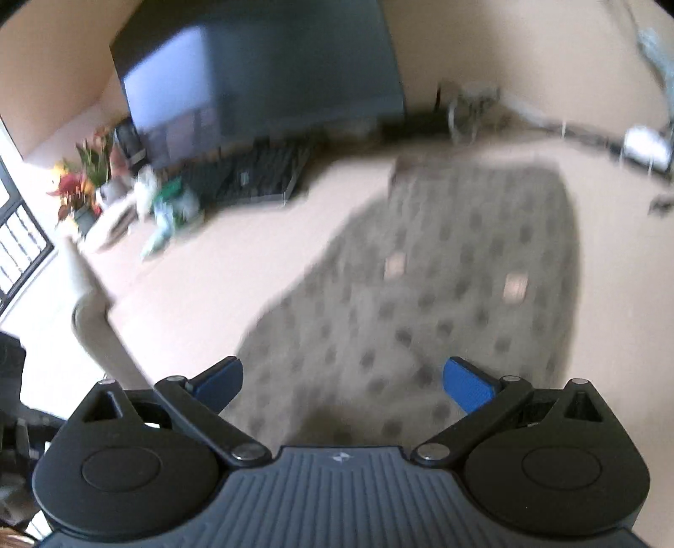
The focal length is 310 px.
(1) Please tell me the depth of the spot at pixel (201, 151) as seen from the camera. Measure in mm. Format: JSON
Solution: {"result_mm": 543}
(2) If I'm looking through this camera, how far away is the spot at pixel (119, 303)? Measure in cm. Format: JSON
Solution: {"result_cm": 41.8}
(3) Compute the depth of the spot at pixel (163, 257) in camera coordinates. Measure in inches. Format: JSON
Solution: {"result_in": 18.7}
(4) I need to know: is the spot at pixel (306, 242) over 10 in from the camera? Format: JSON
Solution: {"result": true}
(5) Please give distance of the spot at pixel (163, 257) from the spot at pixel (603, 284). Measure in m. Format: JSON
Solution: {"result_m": 0.603}
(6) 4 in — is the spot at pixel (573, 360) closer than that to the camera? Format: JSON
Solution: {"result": false}
